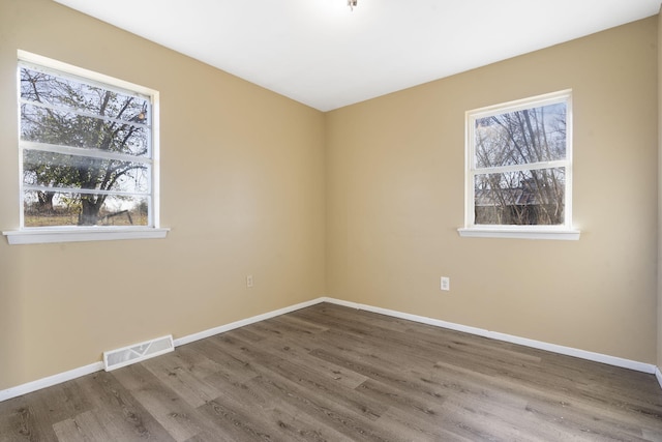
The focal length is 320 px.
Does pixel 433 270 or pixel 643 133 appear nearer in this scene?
pixel 643 133

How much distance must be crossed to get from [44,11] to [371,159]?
2975mm

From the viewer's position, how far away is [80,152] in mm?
2266

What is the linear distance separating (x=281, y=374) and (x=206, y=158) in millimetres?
1975

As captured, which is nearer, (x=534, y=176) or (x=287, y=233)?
(x=534, y=176)

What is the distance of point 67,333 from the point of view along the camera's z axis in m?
2.16

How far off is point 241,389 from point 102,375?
1.04 metres

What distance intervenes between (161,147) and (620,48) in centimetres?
361

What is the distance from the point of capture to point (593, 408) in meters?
1.85

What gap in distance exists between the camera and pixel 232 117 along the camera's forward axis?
3150 mm

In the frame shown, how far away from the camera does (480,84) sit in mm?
2969

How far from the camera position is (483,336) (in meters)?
2.94

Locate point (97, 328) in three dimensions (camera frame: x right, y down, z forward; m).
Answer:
(-1.69, 0.78, 2.29)

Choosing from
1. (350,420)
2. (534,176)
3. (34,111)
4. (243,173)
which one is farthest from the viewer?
(243,173)

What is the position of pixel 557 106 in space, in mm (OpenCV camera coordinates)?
(1898, -964, 2658)

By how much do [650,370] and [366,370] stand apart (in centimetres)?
201

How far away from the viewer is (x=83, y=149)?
2.28m

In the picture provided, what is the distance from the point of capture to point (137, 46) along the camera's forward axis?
2488 millimetres

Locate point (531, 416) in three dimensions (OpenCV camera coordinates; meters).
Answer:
(1.12, 1.10, 1.78)

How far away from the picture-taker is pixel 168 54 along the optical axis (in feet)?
8.76

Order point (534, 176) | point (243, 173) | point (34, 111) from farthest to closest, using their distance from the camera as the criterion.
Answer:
point (243, 173)
point (534, 176)
point (34, 111)

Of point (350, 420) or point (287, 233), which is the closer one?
point (350, 420)

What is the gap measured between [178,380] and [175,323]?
67cm
